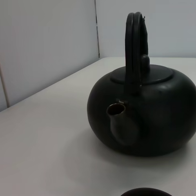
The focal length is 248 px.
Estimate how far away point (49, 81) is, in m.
0.566
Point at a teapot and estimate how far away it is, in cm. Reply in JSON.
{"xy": [155, 118], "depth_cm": 24.0}
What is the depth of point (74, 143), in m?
0.320
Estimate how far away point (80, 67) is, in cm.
67.7
